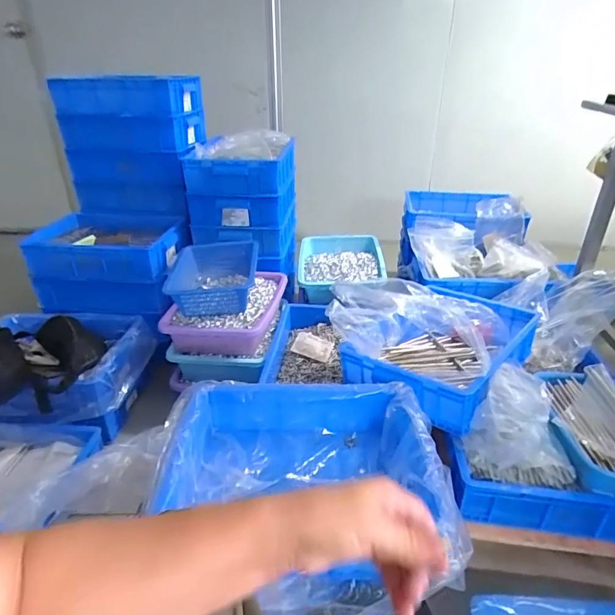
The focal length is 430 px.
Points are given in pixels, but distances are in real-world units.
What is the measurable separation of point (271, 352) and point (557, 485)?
0.685 m

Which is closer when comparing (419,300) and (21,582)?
(21,582)

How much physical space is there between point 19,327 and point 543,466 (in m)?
1.401

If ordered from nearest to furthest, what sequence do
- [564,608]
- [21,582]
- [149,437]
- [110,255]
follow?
[21,582] < [564,608] < [149,437] < [110,255]

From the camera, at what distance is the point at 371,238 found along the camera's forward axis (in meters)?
1.545

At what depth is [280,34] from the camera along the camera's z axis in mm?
1551

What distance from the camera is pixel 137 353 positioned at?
4.207 feet

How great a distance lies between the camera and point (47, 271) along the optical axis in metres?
1.262

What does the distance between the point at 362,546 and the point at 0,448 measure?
1.055 metres

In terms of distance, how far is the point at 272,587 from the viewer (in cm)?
59.4

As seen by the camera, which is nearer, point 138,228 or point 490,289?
point 490,289

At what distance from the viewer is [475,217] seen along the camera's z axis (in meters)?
1.415

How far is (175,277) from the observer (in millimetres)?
1289

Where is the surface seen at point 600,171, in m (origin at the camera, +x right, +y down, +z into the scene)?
(0.983, -0.455, 1.438)

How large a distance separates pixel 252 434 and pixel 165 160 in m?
0.914

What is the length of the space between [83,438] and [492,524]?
0.921 metres

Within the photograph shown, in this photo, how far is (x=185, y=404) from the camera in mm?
782

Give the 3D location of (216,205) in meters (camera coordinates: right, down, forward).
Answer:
(-0.287, -0.321, 1.357)

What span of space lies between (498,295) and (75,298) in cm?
121.8

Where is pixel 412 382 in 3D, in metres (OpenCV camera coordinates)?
(0.206, 0.146, 0.839)

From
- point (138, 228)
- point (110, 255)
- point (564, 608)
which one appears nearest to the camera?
point (564, 608)

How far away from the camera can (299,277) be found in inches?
54.38

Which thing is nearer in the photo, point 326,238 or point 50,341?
point 50,341
